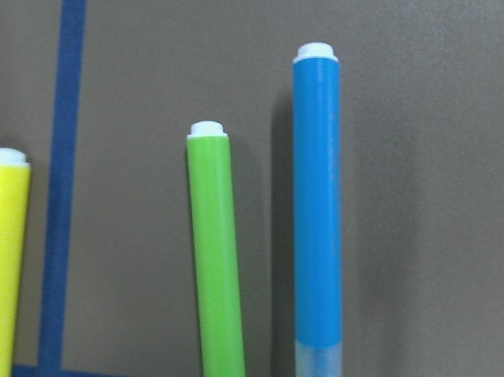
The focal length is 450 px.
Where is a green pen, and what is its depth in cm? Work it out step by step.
Location: (208, 140)
Endpoints: (196, 264), (236, 262)
Span in the image = sqrt((236 - 196)^2 + (264 - 262)^2) = 40 px
Real span ≈ 1.5 cm
Distance from the camera = focal length * real span / span in the image = 450 * 1.5 / 40 = 16.9 cm
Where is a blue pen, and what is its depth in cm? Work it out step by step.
Location: (315, 65)
Endpoints: (294, 223), (339, 223)
Span in the image = 339 - 294 = 45 px
Real span ≈ 1.5 cm
Distance from the camera = focal length * real span / span in the image = 450 * 1.5 / 45 = 15.0 cm
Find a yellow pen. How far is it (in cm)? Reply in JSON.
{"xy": [6, 177], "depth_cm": 16.7}
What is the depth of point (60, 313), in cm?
17.8
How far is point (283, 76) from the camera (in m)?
0.175
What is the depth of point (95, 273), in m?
0.177
